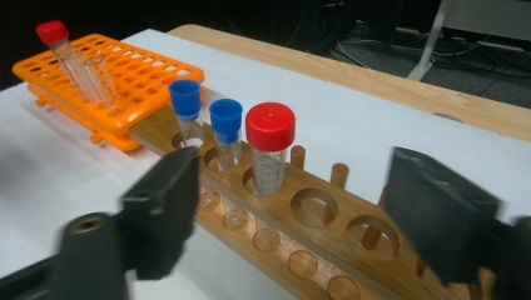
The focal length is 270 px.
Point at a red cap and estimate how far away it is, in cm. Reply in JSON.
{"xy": [269, 118], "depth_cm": 11.0}
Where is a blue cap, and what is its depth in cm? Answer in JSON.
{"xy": [226, 108], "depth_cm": 13.5}
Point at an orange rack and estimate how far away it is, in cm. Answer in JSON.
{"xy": [144, 71], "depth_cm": 33.0}
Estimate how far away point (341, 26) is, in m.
1.790
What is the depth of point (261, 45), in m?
0.506
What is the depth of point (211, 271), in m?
0.197
